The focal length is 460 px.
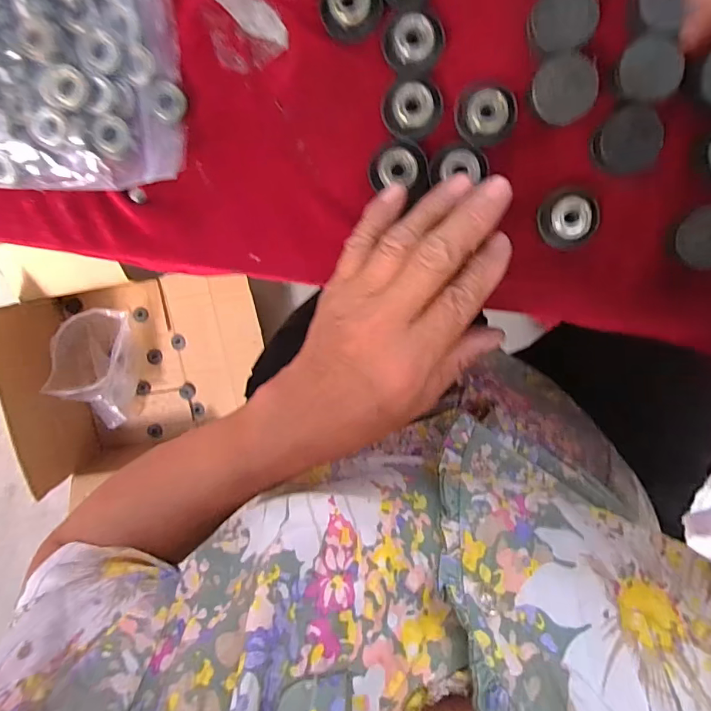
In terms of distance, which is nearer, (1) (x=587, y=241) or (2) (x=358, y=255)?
(2) (x=358, y=255)

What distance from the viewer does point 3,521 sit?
1.188 meters

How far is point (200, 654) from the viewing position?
0.684 ft

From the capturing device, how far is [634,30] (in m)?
0.222

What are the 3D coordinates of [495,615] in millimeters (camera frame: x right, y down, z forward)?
(62, 114, 216)

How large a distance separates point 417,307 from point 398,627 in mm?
145

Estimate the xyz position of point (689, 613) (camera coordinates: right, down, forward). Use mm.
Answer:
(155, 119, 227)

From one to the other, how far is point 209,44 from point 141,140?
2.61 inches

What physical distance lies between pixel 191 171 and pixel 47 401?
0.852 meters

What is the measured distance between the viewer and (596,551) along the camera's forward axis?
24.0cm

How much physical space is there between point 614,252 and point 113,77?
0.989 feet

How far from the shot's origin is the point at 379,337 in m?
0.221

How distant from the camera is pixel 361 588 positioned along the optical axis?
0.741ft

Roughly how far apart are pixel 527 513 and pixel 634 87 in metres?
0.234

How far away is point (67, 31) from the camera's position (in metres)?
0.231

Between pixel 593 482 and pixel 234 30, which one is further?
pixel 593 482

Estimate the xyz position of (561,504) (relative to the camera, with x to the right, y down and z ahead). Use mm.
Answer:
(114, 81, 264)

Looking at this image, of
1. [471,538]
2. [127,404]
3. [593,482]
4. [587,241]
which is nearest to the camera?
[471,538]

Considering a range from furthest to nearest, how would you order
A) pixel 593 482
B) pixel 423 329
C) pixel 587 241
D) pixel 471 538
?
pixel 593 482 > pixel 587 241 > pixel 471 538 > pixel 423 329

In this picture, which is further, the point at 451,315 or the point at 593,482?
the point at 593,482

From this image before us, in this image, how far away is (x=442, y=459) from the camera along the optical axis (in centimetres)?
27.8

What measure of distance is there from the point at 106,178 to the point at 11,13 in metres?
0.095

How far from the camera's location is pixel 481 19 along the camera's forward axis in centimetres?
24.0
